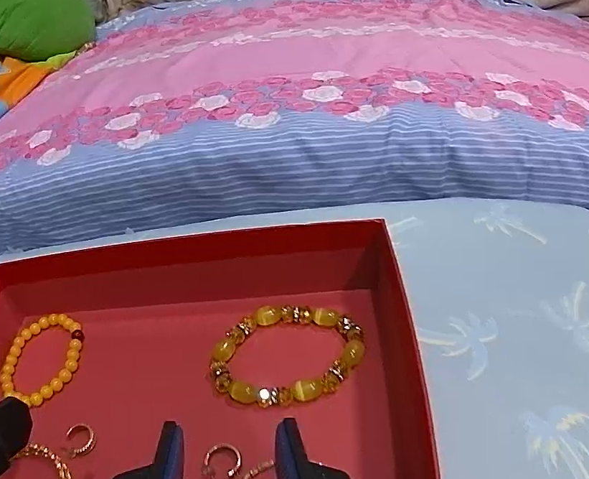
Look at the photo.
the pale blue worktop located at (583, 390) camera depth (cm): 18.4
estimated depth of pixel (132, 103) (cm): 45.3
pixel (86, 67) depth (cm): 64.5
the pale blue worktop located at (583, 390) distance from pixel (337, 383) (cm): 13.1
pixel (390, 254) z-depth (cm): 20.3
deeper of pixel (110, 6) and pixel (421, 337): pixel (110, 6)
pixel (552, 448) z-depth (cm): 16.3
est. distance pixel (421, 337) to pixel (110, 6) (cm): 105.4
